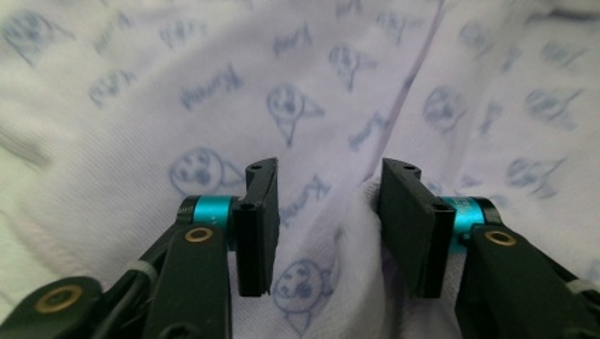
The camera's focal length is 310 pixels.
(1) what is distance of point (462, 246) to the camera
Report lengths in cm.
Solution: 7.9 cm.
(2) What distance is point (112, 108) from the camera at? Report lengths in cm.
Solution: 15.3 cm.
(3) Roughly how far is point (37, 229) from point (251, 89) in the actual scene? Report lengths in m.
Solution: 0.112 m.
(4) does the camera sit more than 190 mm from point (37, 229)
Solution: No.
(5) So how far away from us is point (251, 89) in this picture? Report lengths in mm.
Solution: 163 mm.
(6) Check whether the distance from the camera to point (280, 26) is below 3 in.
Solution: No.
